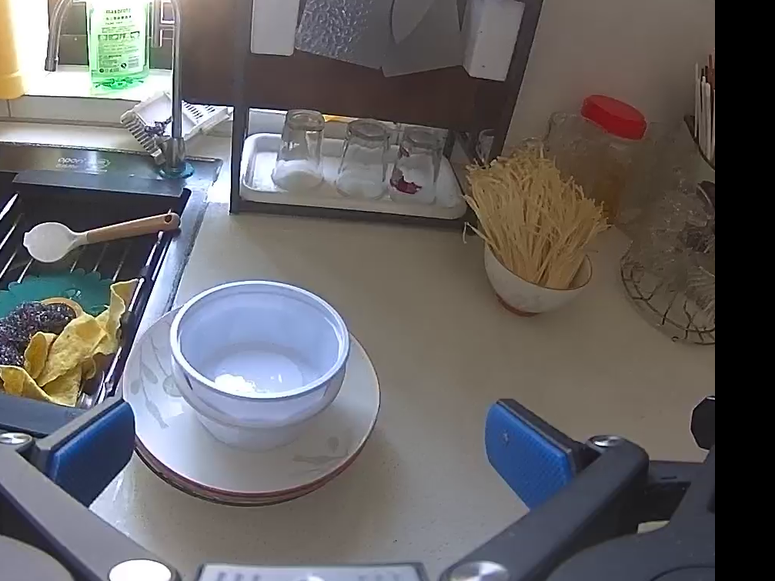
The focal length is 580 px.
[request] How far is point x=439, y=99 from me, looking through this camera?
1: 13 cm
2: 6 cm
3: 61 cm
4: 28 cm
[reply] 3: 61 cm
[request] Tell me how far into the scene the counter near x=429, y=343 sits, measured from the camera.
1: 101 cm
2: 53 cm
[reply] 2: 53 cm
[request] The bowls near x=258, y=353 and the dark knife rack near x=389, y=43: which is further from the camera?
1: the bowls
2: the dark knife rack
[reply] 2: the dark knife rack
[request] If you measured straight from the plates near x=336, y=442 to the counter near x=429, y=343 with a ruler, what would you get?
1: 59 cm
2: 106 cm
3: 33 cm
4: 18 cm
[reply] 4: 18 cm
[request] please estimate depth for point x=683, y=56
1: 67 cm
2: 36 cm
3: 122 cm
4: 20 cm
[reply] 1: 67 cm
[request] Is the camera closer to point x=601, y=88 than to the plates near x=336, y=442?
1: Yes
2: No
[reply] 2: No
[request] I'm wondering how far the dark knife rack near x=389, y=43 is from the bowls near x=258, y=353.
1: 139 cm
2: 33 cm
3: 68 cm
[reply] 2: 33 cm
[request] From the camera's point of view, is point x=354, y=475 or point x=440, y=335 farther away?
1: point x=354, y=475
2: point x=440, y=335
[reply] 2: point x=440, y=335
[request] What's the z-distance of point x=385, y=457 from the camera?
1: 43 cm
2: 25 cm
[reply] 1: 43 cm
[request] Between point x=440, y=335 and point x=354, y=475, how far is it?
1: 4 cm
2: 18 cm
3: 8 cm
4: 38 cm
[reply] 2: 18 cm
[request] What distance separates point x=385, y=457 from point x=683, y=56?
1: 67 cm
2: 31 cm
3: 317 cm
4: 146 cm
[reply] 1: 67 cm
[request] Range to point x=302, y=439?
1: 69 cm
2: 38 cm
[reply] 2: 38 cm
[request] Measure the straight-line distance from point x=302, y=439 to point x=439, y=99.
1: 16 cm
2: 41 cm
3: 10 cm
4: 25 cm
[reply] 2: 41 cm
